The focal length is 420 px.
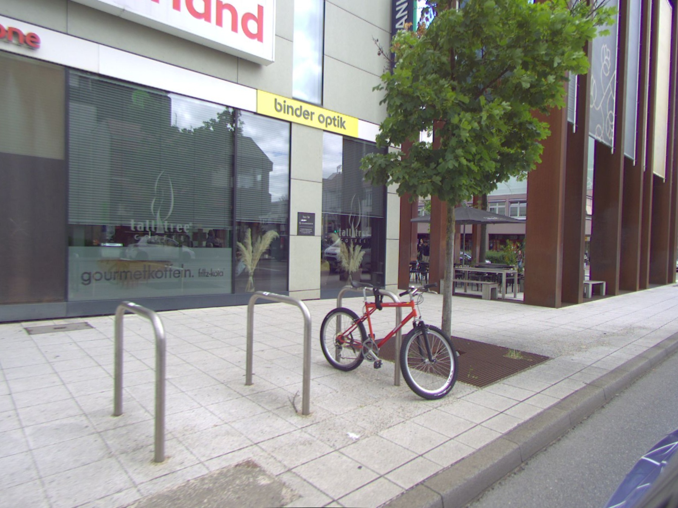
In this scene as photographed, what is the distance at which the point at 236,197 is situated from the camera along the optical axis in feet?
27.6

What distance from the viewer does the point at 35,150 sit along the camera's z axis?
20.2 feet

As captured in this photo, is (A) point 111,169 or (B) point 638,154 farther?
(B) point 638,154

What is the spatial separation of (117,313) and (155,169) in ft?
8.33

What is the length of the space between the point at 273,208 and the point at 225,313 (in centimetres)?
270

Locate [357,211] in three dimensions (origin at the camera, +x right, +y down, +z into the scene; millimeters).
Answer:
(482, -1059, 11010)

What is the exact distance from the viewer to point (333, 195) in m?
10.4

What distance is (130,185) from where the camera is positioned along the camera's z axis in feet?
23.5

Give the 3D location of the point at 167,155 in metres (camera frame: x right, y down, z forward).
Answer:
(-3.18, -1.76, 7.59)

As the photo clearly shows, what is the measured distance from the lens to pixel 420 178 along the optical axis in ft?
16.3

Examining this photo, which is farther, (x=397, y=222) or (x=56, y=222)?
(x=397, y=222)

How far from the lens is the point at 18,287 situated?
6077 mm

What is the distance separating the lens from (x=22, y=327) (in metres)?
5.78

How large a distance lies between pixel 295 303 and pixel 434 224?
18.0ft

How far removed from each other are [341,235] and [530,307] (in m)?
4.63

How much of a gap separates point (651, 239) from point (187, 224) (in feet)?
57.4

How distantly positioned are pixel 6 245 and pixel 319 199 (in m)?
6.09

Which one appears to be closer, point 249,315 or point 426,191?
point 426,191

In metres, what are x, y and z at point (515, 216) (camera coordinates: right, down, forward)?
(6.58, -1.38, 16.15)

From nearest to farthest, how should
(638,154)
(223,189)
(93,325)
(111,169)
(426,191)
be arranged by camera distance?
(426,191), (93,325), (111,169), (223,189), (638,154)

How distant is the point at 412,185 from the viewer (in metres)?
5.01

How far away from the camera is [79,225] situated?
21.7 ft

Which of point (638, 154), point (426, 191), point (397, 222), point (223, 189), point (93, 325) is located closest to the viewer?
point (426, 191)
